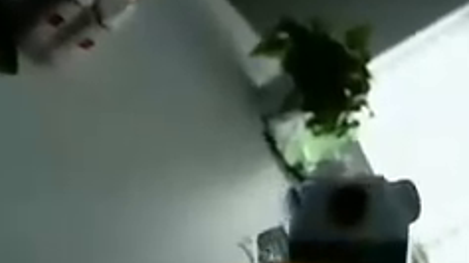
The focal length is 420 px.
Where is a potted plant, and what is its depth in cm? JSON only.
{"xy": [317, 103], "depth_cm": 118.6}
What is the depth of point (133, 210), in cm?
40.8
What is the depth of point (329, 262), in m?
0.235
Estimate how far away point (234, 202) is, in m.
0.663
